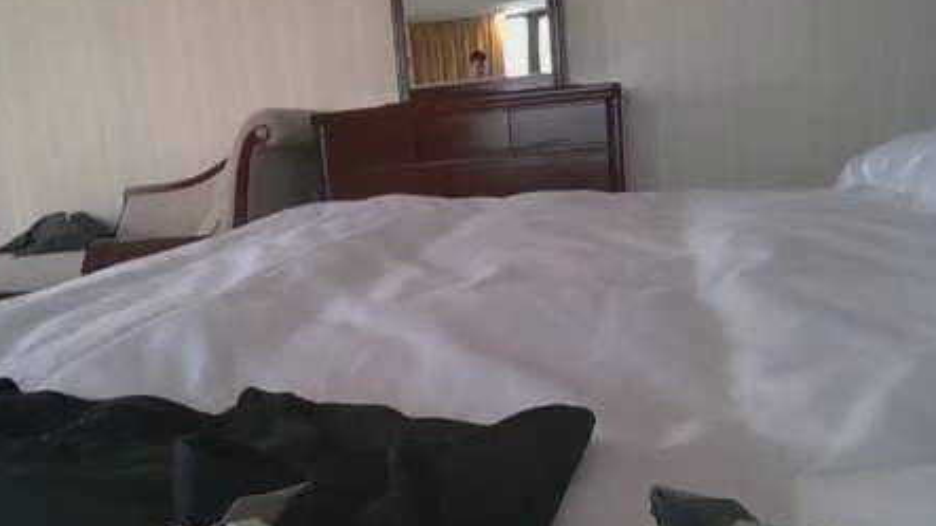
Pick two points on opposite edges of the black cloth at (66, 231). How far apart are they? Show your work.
Real size ≈ 42.6 cm
Edges: (16, 237), (108, 227)
Size in pixels = √((108 - 16)² + (237 - 227)²) = 93 px
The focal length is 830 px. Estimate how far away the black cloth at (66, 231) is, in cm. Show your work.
Distance from the camera = focal length × real size / size in pixels = 830 × 42.6 / 93 = 380.2 cm
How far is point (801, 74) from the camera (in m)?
3.18
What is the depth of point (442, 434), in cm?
37.0
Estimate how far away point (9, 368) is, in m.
0.53
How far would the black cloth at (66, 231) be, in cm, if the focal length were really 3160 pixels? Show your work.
Distance from the camera = focal length × real size / size in pixels = 3160 × 42.6 / 93 = 1447.5 cm
